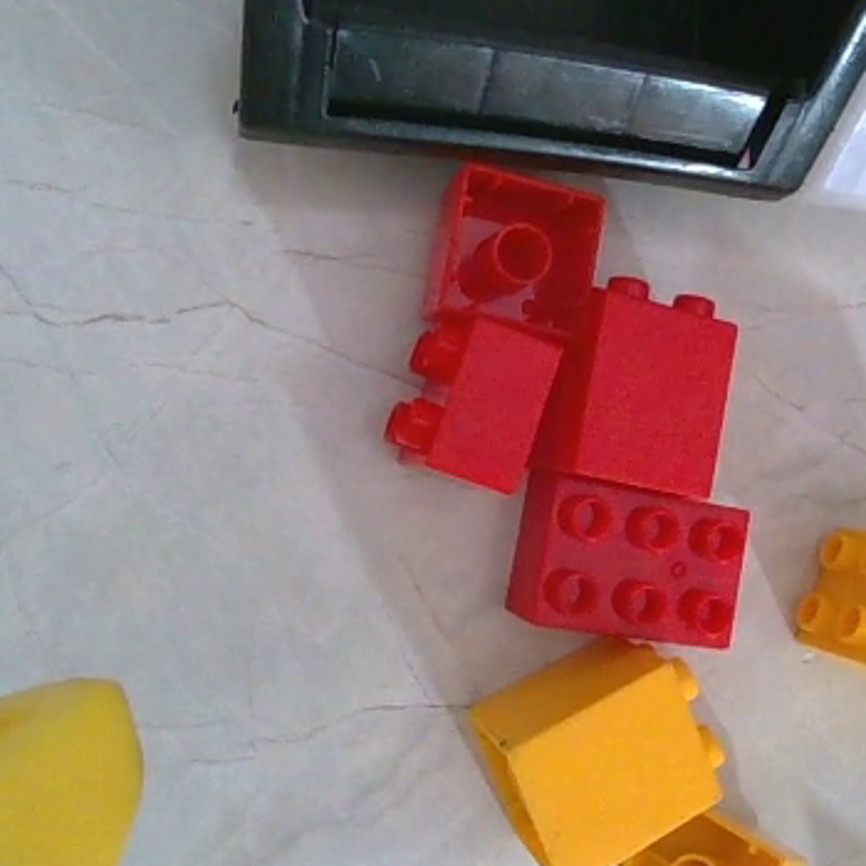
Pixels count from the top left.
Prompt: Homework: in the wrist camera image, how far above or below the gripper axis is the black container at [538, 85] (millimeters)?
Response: up 37 mm

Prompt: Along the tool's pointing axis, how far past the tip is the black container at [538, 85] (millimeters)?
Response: 127 mm

